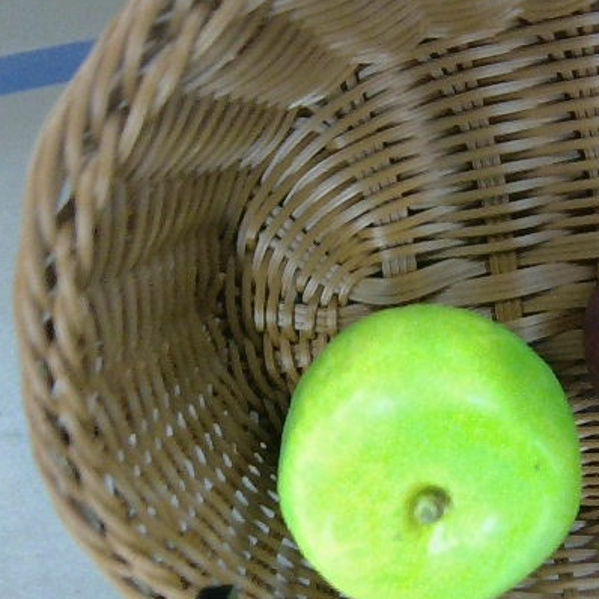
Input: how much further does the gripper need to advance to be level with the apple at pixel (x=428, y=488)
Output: About 19 millimetres, forward only.
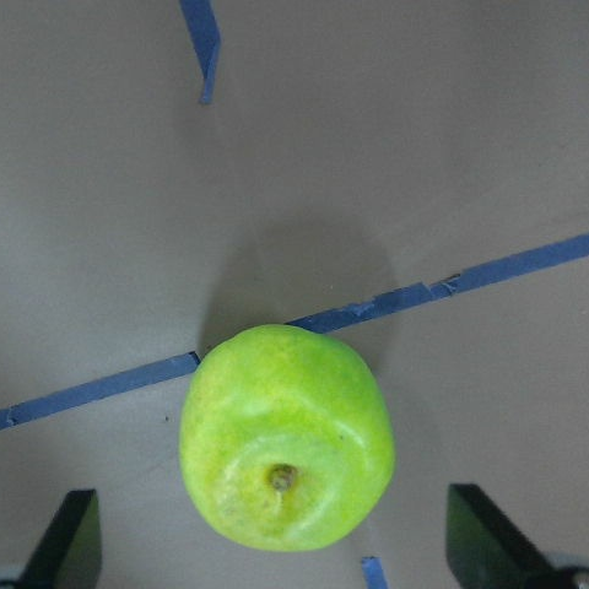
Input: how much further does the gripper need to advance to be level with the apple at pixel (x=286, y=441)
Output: About 25 millimetres, forward only.
